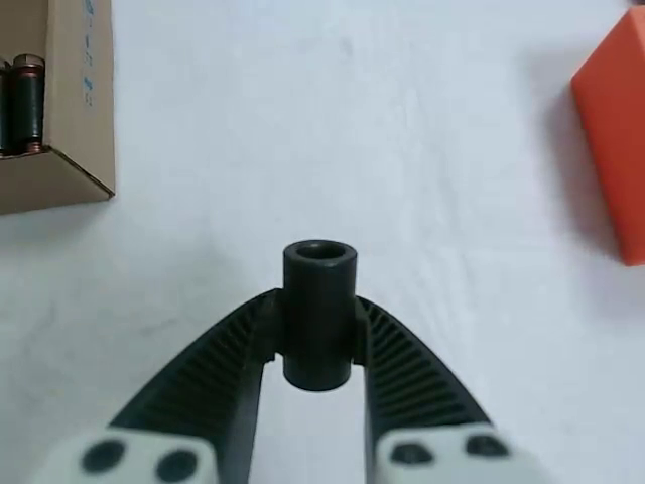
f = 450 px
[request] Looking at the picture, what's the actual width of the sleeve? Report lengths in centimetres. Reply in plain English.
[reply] It measures about 2.1 centimeters.
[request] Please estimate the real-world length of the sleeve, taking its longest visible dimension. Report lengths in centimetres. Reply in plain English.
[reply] About 4.4 centimeters.
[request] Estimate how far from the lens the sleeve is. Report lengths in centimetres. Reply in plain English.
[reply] 12.0 centimeters, roughly.
